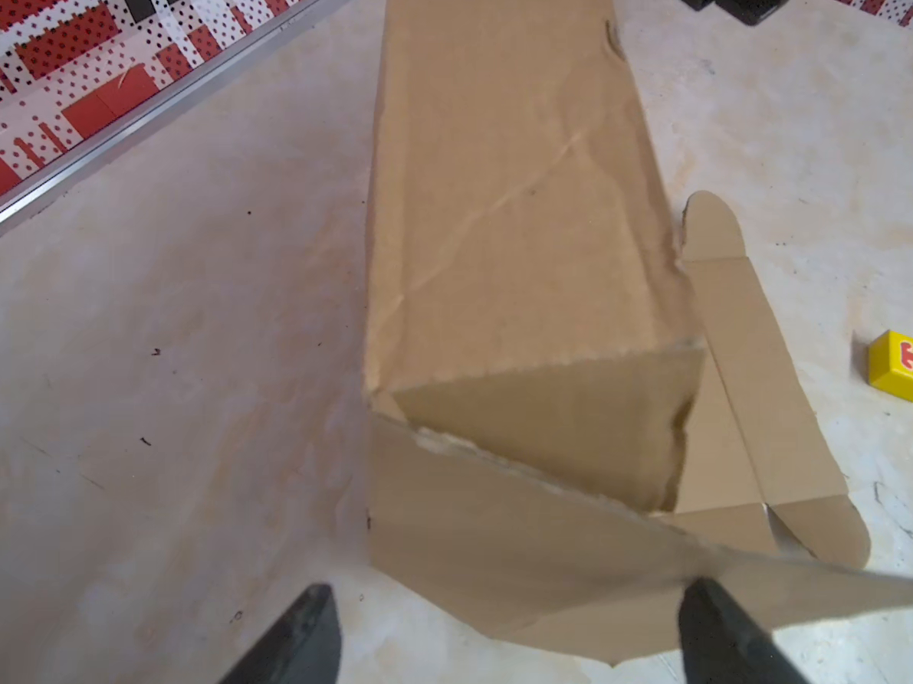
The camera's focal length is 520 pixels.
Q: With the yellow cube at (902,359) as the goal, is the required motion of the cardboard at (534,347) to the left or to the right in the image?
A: Right
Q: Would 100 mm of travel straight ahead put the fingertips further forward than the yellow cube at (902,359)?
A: No
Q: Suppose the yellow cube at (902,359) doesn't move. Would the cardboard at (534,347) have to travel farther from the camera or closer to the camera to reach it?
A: Farther
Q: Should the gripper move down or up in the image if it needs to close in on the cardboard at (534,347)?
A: Up
